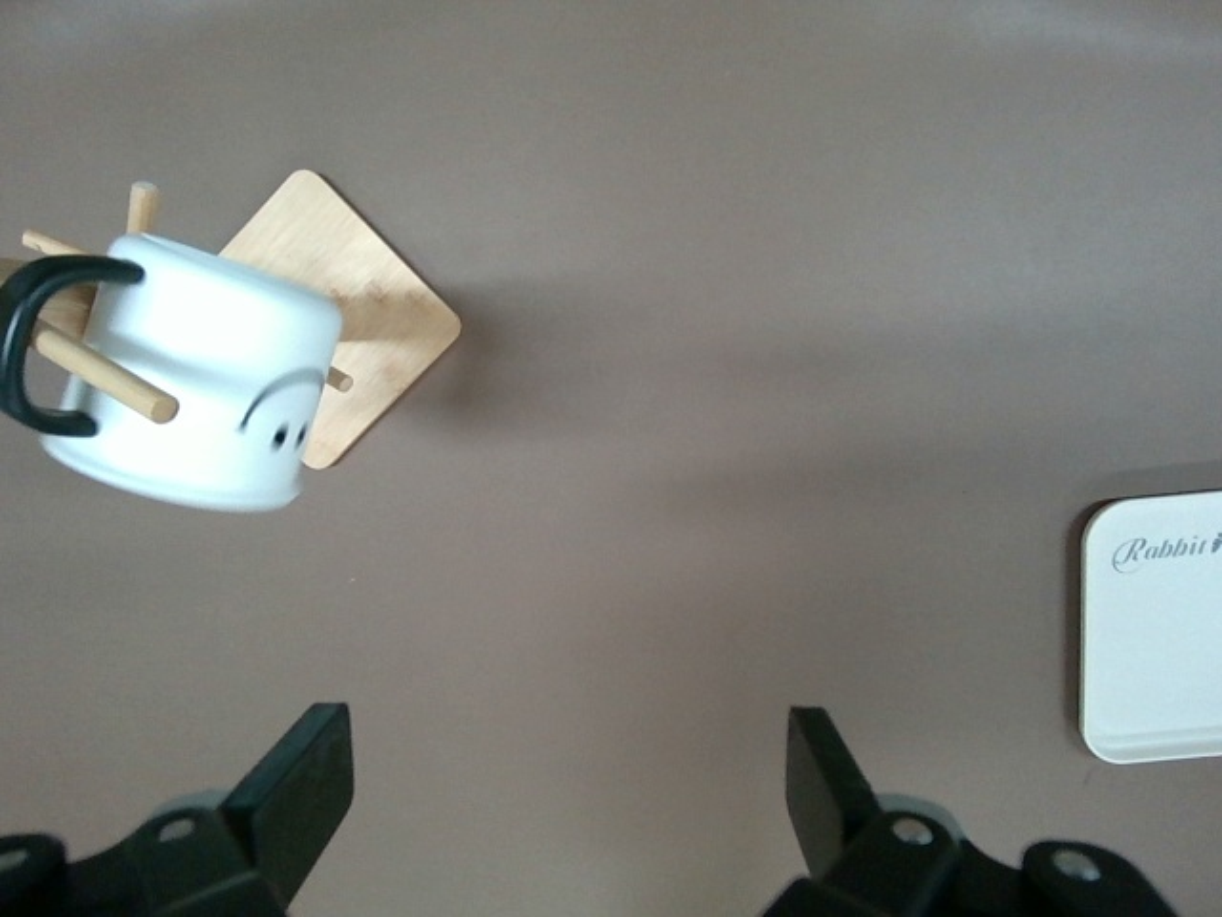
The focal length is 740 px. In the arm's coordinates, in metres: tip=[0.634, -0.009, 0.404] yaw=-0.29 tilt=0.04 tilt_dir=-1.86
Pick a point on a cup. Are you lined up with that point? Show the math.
Cup: pixel (226, 335)
Going straight down, the gripper lands at: (604, 478)
Error right in the picture ~ -0.134 m
Error up in the picture ~ 0.099 m
Picture right, in the arm's axes = (cos(yaw), sin(yaw)) = (cos(-0.29), sin(-0.29)) = (0.958, -0.286)
Picture up, in the arm's axes = (-sin(yaw), cos(yaw)) = (0.286, 0.958)
Move = error right * picture right + error up * picture up = -0.134 * (0.958, -0.286) + 0.099 * (0.286, 0.958) = (-0.100, 0.133) m
Target = tip + move = (0.634, -0.009) + (-0.100, 0.133) = (0.534, 0.124) m
Length of the move = sqrt((-0.100)**2 + 0.133**2) = 0.166 m
Lined up (within 0.02 m)? 0.166 >= 0.02, so no
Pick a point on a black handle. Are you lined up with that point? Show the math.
Black handle: pixel (35, 281)
Going straight down, the gripper lands at: (604, 478)
Error right in the picture ~ -0.180 m
Error up in the picture ~ 0.116 m
Picture right, in the arm's axes = (cos(yaw), sin(yaw)) = (cos(-0.29), sin(-0.29)) = (0.958, -0.286)
Picture up, in the arm's axes = (-sin(yaw), cos(yaw)) = (0.286, 0.958)
Move = error right * picture right + error up * picture up = -0.180 * (0.958, -0.286) + 0.116 * (0.286, 0.958) = (-0.139, 0.163) m
Target = tip + move = (0.634, -0.009) + (-0.139, 0.163) = (0.495, 0.154) m
Length of the move = sqrt((-0.139)**2 + 0.163**2) = 0.214 m
Lined up (within 0.02 m)? 0.214 >= 0.02, so no
